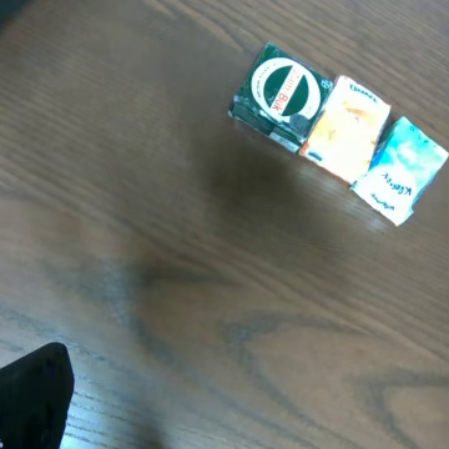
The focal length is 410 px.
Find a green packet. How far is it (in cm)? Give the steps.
Location: (281, 95)
Edge pixels: (247, 77), (315, 118)
Size in pixels = sqrt((315 - 247)**2 + (118 - 77)**2) = 79 px
Real size ~ 6.0 cm
Depth = focal length * real size / size in pixels = 410 * 6.0 / 79 = 31.1 cm
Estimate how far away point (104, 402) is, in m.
0.245
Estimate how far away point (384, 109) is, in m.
0.328
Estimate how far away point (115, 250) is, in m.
0.268
